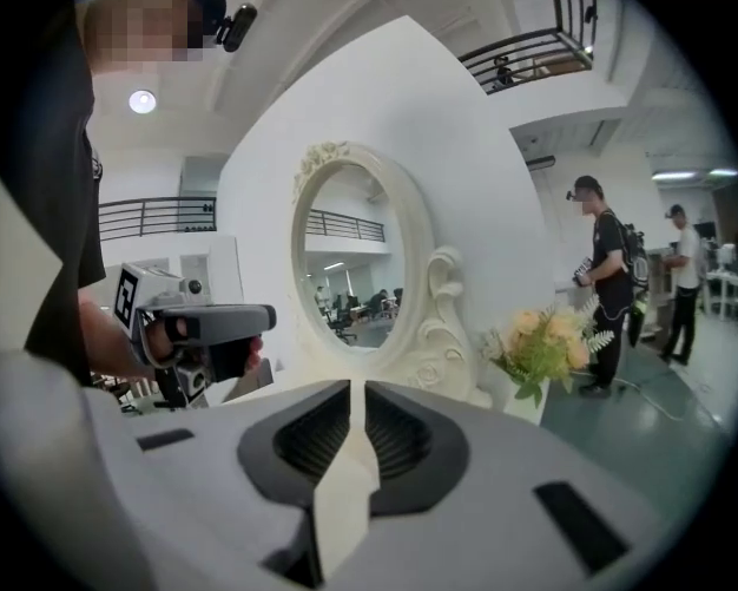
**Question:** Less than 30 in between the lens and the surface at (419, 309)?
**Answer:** yes

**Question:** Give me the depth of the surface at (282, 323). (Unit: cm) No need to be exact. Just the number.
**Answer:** 91

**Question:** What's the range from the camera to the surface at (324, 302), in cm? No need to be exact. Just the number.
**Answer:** 63

